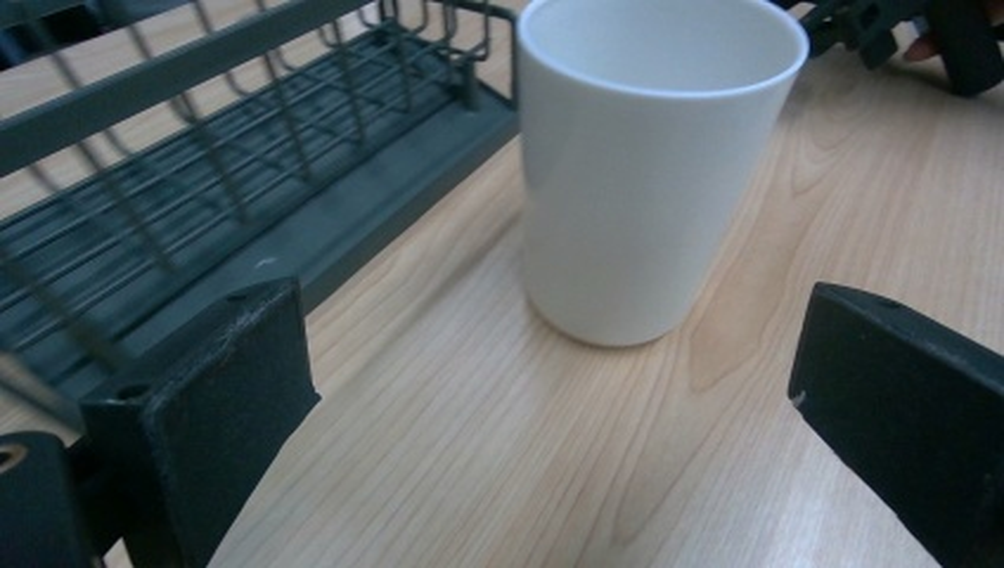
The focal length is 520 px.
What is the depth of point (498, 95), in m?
0.276
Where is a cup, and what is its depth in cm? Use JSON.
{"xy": [657, 76], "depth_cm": 17.2}
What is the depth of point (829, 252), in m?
0.218
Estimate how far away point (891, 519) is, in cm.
14.9
